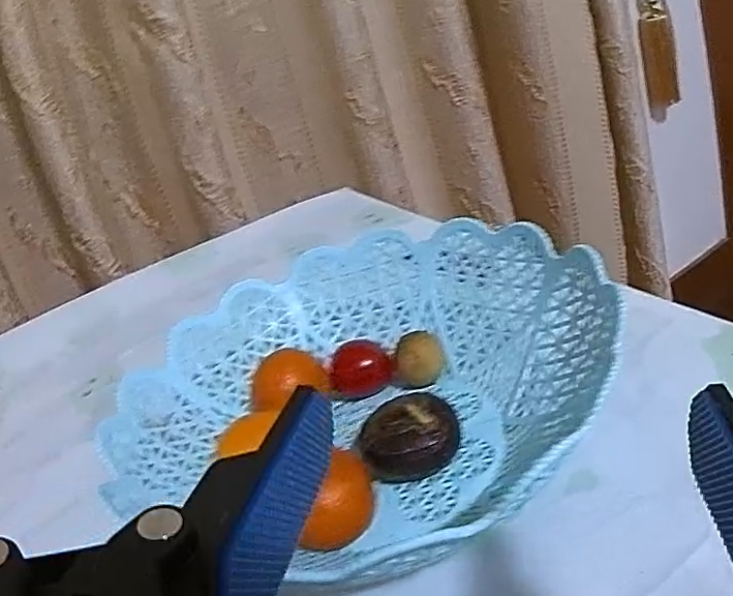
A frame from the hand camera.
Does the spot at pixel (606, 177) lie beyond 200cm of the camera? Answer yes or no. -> No
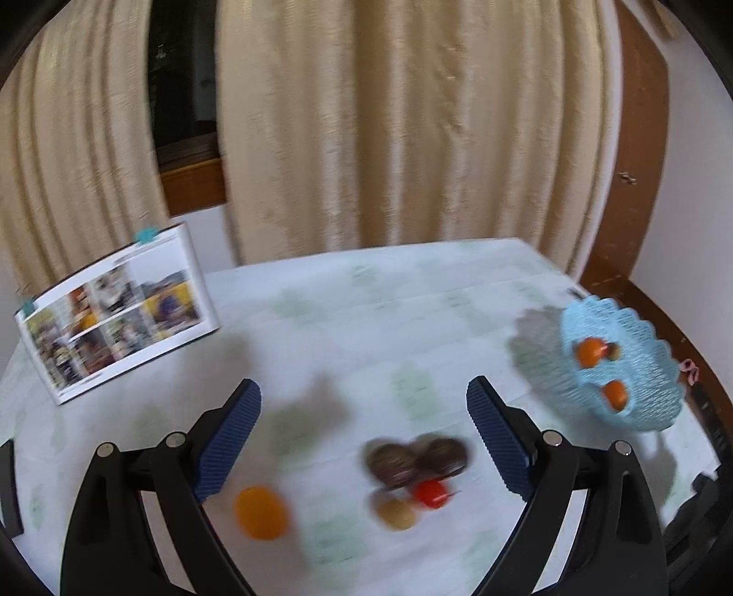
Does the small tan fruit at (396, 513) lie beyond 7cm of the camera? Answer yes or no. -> Yes
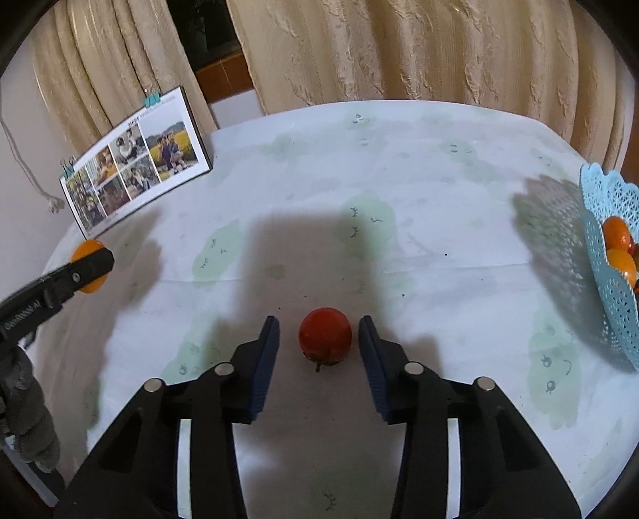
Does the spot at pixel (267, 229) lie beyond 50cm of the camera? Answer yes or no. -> No
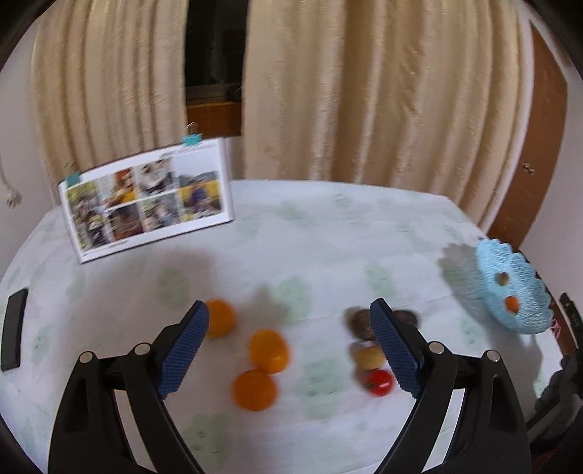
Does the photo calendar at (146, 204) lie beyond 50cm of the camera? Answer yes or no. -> No
